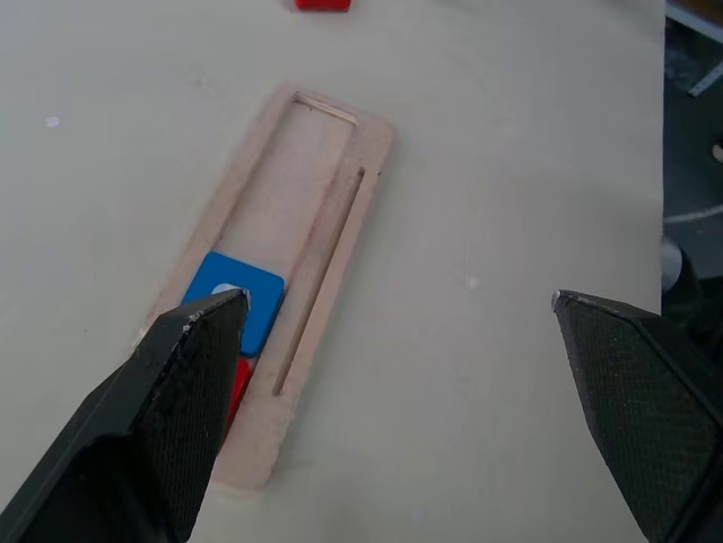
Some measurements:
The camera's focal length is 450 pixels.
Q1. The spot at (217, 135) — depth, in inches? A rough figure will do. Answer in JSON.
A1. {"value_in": 8}

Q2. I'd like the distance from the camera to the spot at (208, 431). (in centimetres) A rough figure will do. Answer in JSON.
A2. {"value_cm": 8}

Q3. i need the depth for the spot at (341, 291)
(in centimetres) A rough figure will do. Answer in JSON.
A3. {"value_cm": 18}

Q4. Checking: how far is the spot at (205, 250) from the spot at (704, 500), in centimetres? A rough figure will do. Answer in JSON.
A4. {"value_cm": 16}

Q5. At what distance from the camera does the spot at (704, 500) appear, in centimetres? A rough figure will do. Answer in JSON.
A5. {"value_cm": 6}

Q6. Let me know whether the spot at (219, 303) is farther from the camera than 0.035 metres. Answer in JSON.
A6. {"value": true}

